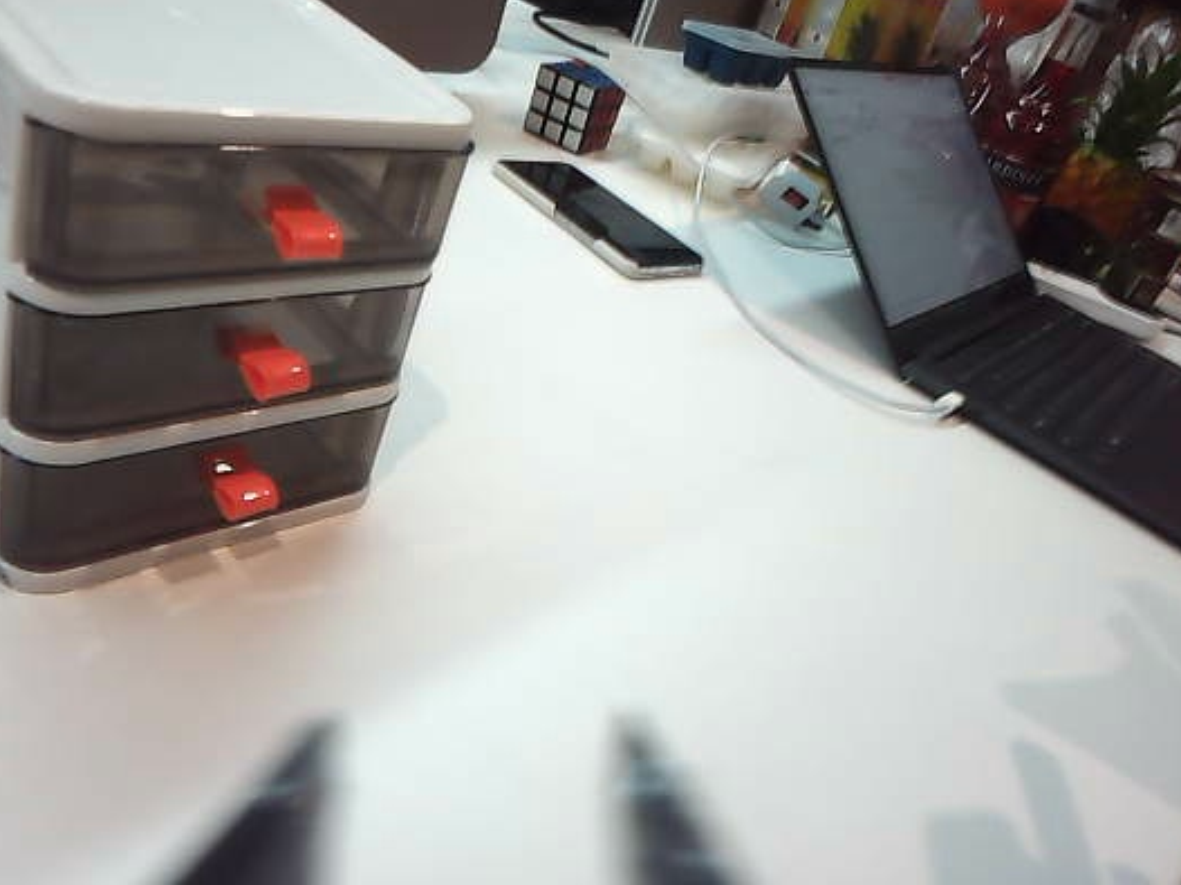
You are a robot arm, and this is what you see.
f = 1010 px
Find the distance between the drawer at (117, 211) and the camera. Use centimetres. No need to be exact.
26 cm or so.
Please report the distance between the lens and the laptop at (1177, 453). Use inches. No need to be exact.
Around 26 in.
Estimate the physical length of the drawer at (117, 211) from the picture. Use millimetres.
close to 123 mm
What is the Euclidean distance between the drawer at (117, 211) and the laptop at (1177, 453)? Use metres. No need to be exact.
I get 0.64 m.
